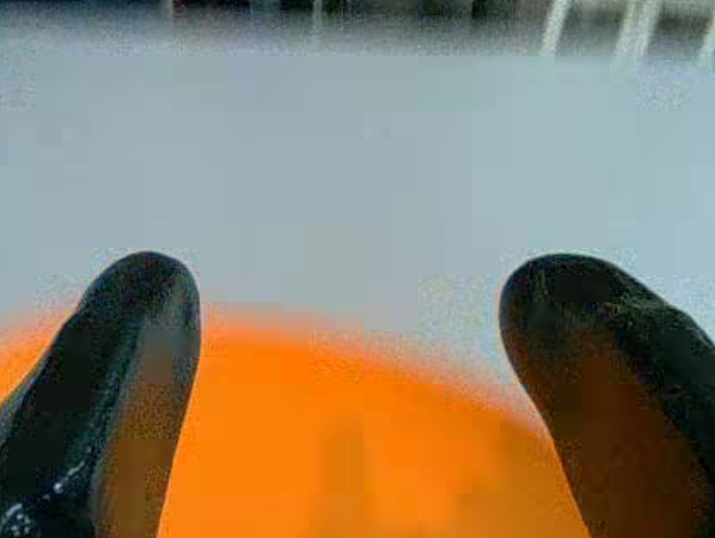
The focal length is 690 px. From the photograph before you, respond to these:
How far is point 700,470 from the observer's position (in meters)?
0.07

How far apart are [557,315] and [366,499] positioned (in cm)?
12.4

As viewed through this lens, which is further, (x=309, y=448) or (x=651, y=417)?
(x=309, y=448)

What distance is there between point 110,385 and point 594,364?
0.178 ft

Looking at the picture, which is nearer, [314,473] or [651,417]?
[651,417]

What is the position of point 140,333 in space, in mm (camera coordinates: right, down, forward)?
(-24, 7, 75)

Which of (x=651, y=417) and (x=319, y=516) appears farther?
(x=319, y=516)

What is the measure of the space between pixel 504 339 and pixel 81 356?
6.5 centimetres

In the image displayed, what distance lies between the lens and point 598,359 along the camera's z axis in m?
0.08

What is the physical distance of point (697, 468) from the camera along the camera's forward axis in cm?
6.7

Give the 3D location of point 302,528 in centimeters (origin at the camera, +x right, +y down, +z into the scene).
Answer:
(-1.5, 7.0, 19.0)

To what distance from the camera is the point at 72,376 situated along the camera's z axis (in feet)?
0.22

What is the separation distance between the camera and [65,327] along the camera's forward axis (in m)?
0.08

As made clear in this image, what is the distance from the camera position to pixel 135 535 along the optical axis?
0.232ft

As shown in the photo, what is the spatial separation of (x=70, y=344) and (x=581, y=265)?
66 mm

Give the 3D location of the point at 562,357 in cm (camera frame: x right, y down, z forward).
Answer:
(2.6, 1.1, 9.1)

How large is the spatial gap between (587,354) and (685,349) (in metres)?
0.01

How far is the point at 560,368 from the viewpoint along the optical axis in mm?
92

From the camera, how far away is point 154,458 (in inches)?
3.10

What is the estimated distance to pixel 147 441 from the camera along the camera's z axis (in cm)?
7.6
